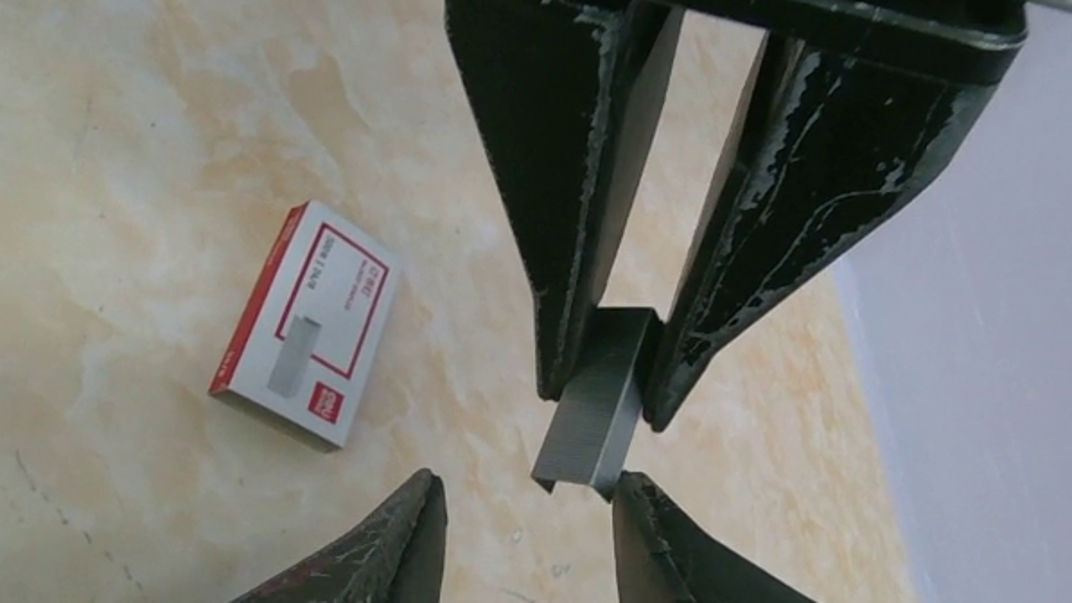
Input: Verify: width of the red-and-white box @ (297, 361) > 56 mm? Return a boolean.
Output: False
